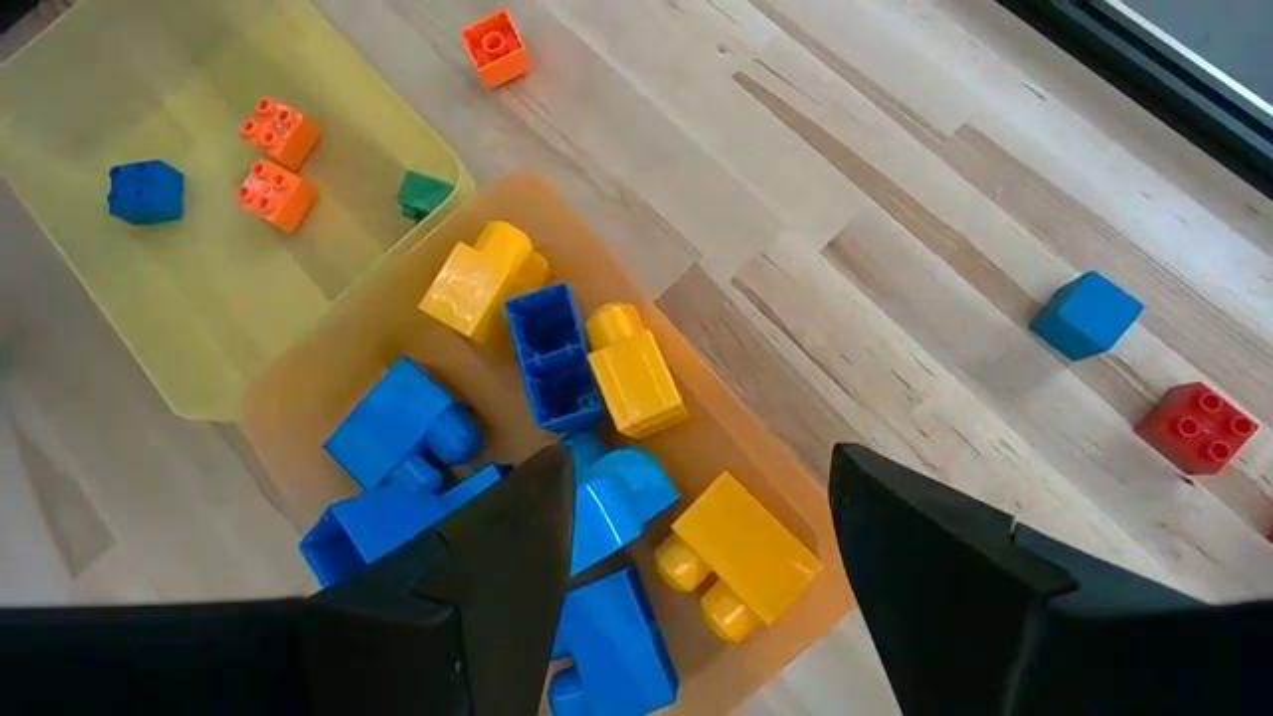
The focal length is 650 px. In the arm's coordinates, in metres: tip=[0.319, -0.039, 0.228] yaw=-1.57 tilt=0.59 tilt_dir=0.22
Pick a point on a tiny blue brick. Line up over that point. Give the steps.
Tiny blue brick: pixel (1089, 315)
Going straight down, the gripper lands at: (734, 488)
Offset right in the image: about 0.171 m
Offset up in the image: about 0.080 m
Image right, in the arm's axes = (cos(yaw), sin(yaw)) = (cos(-1.57), sin(-1.57)) = (0.001, -1.000)
Image up, in the arm's axes = (-sin(yaw), cos(yaw)) = (1.000, 0.001)
Move = offset right * image right + offset up * image up = 0.171 * (0.001, -1.000) + 0.080 * (1.000, 0.001) = (0.080, -0.171) m
New position = tip + move = (0.319, -0.039) + (0.080, -0.171) = (0.399, -0.210) m
Length of the move = sqrt(0.080^2 + (-0.171)^2) = 0.189 m
Already lined up (within 0.02 m)? 0.189 >= 0.02, so no
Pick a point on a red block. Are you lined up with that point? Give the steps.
Red block: pixel (1196, 428)
Going straight down, the gripper lands at: (734, 488)
Offset right in the image: about 0.218 m
Offset up in the image: about 0.026 m
Image right, in the arm's axes = (cos(yaw), sin(yaw)) = (cos(-1.57), sin(-1.57)) = (0.001, -1.000)
Image up, in the arm's axes = (-sin(yaw), cos(yaw)) = (1.000, 0.001)
Move = offset right * image right + offset up * image up = 0.218 * (0.001, -1.000) + 0.026 * (1.000, 0.001) = (0.026, -0.218) m
New position = tip + move = (0.319, -0.039) + (0.026, -0.218) = (0.345, -0.257) m
Length of the move = sqrt(0.026^2 + (-0.218)^2) = 0.220 m
Lined up (within 0.02 m)? 0.220 >= 0.02, so no
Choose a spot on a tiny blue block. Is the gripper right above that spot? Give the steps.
Tiny blue block: pixel (148, 185)
Going straight down, the gripper lands at: (734, 488)
Offset right in the image: about -0.349 m
Offset up in the image: about 0.180 m
Image right, in the arm's axes = (cos(yaw), sin(yaw)) = (cos(-1.57), sin(-1.57)) = (0.001, -1.000)
Image up, in the arm's axes = (-sin(yaw), cos(yaw)) = (1.000, 0.001)
Move = offset right * image right + offset up * image up = -0.349 * (0.001, -1.000) + 0.180 * (1.000, 0.001) = (0.180, 0.349) m
New position = tip + move = (0.319, -0.039) + (0.180, 0.349) = (0.499, 0.310) m
Length of the move = sqrt(0.180^2 + 0.349^2) = 0.393 m
Lined up (within 0.02 m)? 0.393 >= 0.02, so no
